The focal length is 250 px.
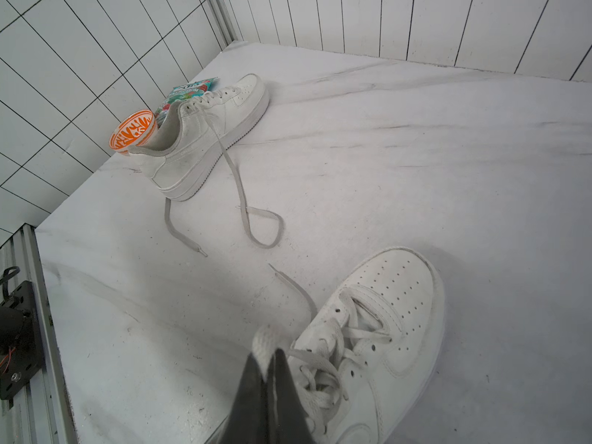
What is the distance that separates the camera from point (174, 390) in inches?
10.85

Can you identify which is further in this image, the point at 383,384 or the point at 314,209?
the point at 314,209

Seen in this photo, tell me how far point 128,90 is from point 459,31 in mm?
708

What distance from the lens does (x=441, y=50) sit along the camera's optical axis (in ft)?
1.406

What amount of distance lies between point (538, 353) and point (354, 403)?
0.542 feet

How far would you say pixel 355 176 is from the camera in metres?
0.359

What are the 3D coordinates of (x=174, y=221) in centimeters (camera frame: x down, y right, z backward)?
(0.0, -21.4, -41.0)

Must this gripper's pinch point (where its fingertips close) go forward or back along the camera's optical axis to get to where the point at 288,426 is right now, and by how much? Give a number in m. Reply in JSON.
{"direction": "back", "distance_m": 0.033}

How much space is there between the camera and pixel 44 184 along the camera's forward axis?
54.0cm

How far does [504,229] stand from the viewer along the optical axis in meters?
0.281

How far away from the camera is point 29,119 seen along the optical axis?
0.474 meters

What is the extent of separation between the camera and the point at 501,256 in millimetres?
270

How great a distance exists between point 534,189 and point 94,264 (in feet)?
2.081

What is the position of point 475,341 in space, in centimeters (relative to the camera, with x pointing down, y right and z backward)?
(9.8, 15.5, -24.0)

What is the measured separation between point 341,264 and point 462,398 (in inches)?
5.72

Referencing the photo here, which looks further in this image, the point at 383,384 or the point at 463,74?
the point at 463,74

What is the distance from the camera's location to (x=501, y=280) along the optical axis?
259 mm

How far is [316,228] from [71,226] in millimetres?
543

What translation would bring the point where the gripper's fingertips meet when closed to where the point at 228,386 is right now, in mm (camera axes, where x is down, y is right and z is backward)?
(118, -64, -171)

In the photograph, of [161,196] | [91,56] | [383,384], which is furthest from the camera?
[91,56]

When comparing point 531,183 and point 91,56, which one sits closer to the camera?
point 531,183

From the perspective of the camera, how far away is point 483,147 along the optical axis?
1.092 feet

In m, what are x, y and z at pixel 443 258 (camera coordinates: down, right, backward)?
(0.035, 0.151, -0.281)

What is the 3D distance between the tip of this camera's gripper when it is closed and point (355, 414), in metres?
0.119

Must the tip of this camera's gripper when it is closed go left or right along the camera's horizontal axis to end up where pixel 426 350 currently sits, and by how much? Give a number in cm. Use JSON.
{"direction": "right", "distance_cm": 11.2}

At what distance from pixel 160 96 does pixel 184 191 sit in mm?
425

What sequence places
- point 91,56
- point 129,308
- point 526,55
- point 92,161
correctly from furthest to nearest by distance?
point 92,161, point 91,56, point 526,55, point 129,308
